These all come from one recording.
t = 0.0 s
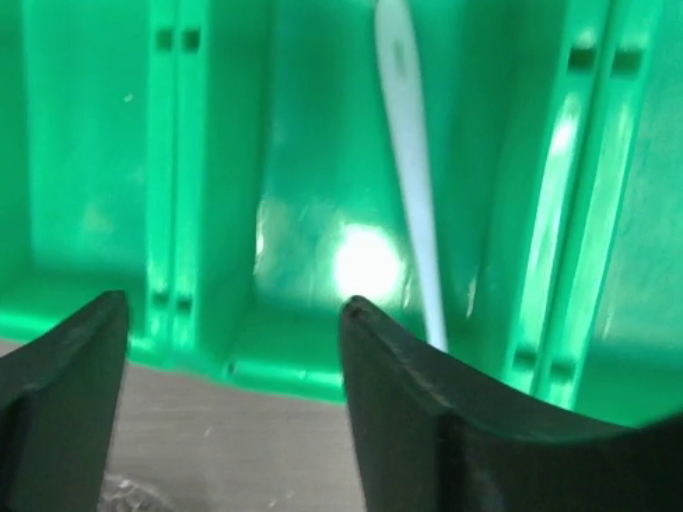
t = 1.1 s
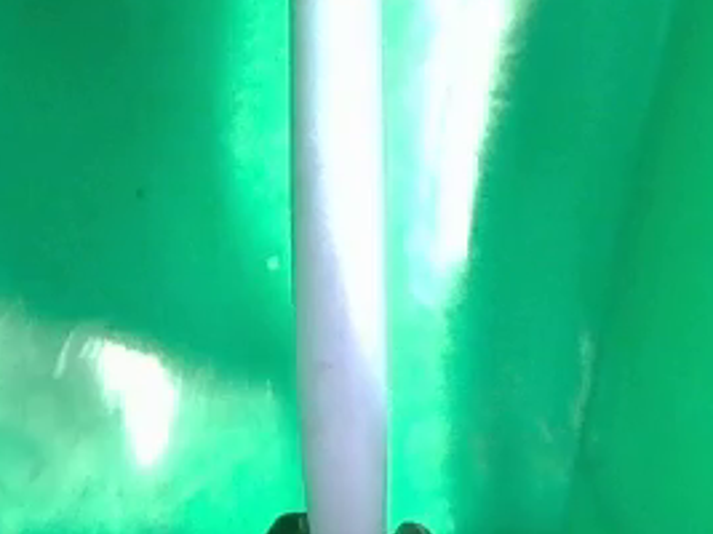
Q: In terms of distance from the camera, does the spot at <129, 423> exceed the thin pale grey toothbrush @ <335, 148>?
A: yes
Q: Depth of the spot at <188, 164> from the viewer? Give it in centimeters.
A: approx. 15.3 centimeters
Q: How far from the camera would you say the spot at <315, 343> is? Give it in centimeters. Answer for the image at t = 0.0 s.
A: approx. 26.4 centimeters
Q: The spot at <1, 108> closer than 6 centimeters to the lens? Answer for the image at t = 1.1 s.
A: no
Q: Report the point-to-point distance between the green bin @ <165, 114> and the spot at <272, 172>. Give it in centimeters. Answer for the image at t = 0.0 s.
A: approx. 8.5 centimeters
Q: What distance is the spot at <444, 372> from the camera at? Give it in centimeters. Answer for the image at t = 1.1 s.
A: approx. 17.0 centimeters
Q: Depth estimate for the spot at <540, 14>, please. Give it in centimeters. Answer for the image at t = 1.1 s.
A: approx. 15.1 centimeters
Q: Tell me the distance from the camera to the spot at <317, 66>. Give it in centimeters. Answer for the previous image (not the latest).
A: approx. 25.2 centimeters
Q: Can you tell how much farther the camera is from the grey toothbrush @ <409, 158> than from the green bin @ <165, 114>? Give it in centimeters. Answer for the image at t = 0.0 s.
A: approx. 6.1 centimeters
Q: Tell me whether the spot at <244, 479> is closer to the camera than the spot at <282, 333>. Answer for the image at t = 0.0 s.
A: no
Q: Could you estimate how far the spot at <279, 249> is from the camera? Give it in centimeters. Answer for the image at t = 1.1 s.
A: approx. 15.9 centimeters
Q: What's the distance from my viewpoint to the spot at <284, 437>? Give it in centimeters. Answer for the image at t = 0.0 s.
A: approx. 30.8 centimeters
